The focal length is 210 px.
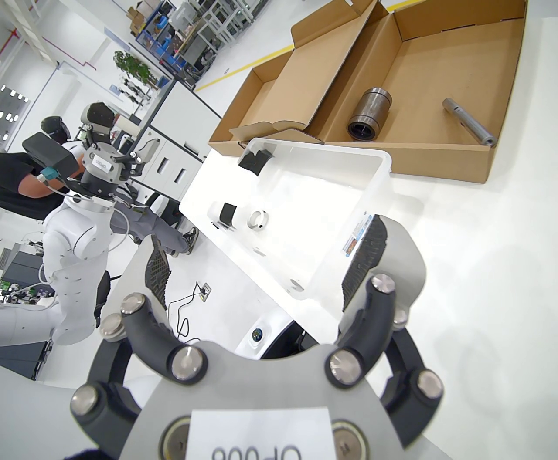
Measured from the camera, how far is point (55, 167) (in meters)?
0.261

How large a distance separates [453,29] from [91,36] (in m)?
7.054

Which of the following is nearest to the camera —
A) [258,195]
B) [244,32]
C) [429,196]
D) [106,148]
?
[429,196]

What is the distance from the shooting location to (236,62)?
139.24 inches

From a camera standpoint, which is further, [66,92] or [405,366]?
[66,92]

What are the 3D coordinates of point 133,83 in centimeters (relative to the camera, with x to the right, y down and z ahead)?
(-356.2, -350.0, 513.4)

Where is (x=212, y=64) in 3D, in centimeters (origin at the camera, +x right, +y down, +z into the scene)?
(-138.2, -362.5, 472.6)

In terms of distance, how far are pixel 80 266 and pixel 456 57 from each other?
2.580 ft

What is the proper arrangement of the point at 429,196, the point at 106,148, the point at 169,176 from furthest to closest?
the point at 169,176 > the point at 106,148 > the point at 429,196

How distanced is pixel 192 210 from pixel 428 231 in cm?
67.3

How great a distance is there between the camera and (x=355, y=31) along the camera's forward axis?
35.9 cm

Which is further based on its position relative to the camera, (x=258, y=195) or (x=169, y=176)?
(x=169, y=176)

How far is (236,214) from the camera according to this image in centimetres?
54.9

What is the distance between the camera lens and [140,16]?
441.8cm

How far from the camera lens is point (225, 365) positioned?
0.187ft

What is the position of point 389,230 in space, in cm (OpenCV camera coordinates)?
(5.1, 0.5, 8.8)

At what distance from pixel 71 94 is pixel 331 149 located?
272.33 inches

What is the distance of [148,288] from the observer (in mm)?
83

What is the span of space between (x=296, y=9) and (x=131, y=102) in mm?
4800

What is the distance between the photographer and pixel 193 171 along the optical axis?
1.615 meters

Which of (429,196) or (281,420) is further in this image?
(429,196)

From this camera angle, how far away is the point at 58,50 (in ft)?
13.256

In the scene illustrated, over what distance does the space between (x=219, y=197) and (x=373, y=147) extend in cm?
47.0
